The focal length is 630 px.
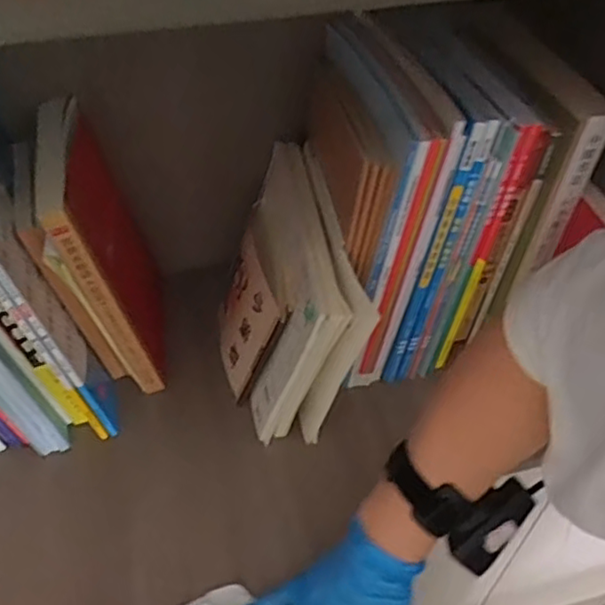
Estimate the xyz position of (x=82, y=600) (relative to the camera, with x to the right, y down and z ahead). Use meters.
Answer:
(-0.174, 0.235, 0.500)

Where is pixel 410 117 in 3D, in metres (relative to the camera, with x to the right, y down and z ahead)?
(0.080, -0.136, 0.465)

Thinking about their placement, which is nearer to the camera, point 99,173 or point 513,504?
point 513,504

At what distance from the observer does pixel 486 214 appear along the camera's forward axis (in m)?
0.51

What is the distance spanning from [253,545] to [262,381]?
0.458ft

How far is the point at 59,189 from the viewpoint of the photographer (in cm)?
46.9

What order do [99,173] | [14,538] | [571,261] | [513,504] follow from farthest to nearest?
[99,173]
[14,538]
[513,504]
[571,261]

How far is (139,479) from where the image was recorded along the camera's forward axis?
1.867 ft

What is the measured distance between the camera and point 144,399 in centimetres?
62.4

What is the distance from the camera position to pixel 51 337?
48.7 centimetres

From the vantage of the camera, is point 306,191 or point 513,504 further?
point 306,191

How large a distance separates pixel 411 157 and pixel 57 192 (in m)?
0.26

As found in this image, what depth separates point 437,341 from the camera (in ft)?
2.00

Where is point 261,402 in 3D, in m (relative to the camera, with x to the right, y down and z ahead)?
(-0.038, 0.091, 0.582)

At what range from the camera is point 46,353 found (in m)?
0.49

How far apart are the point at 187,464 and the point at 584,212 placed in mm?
410

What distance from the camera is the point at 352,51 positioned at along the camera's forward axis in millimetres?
539

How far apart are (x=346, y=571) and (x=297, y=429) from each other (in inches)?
6.79

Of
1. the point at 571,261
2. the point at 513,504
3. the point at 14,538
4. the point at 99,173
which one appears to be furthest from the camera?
the point at 99,173

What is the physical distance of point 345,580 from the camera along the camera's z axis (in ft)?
1.43

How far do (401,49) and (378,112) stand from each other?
6.0 cm

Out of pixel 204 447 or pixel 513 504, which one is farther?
pixel 204 447

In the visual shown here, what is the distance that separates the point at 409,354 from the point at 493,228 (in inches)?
5.93
